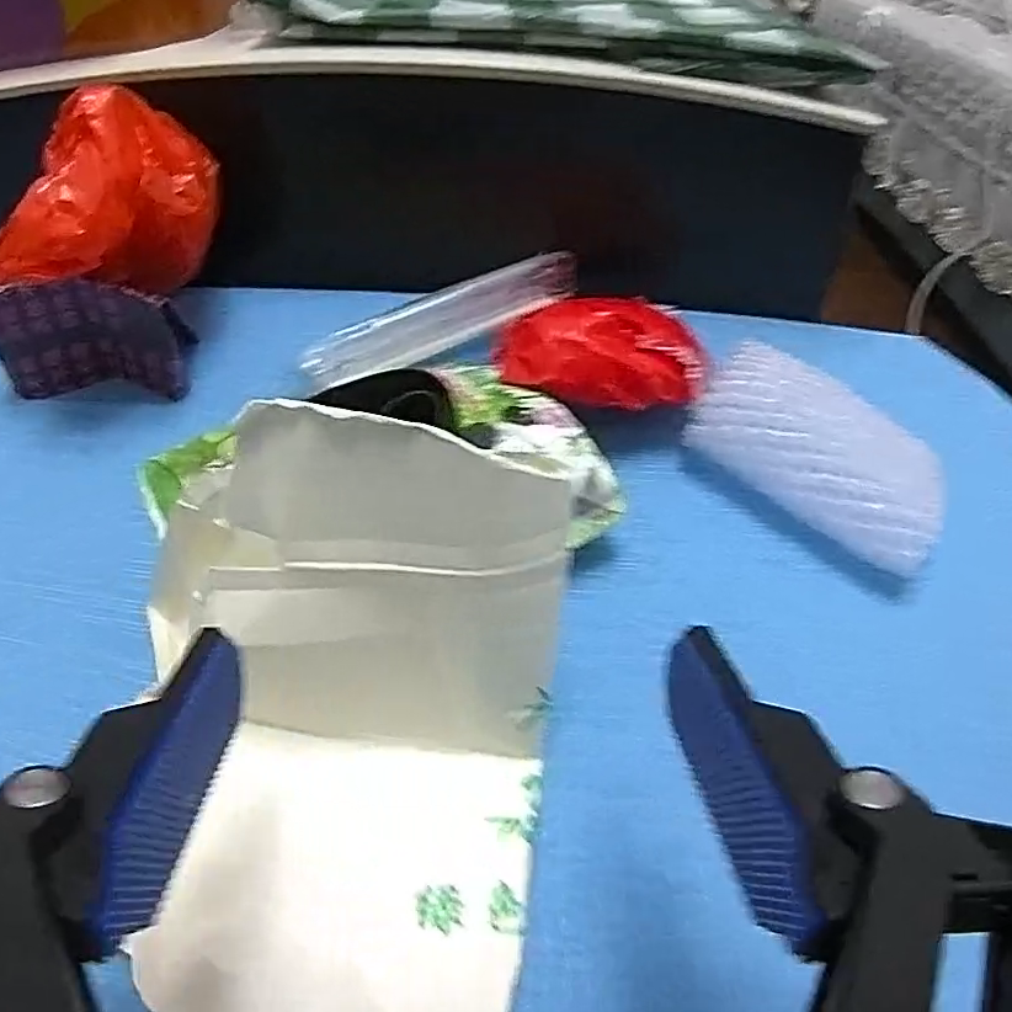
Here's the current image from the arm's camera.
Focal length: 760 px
**Question:** Please tell me whether the purple wrapper seen at column 63, row 337 or the white paper bag seen at column 336, row 926 is farther from the camera.
**Answer:** the purple wrapper

**Question:** Looking at this photo, what's the depth of the red bag seen at column 582, row 349? I need it in inches.
**Answer:** approximately 9 inches

**Question:** Work out how long the red bag seen at column 582, row 349 is. I need it in inches.
**Answer:** approximately 3 inches

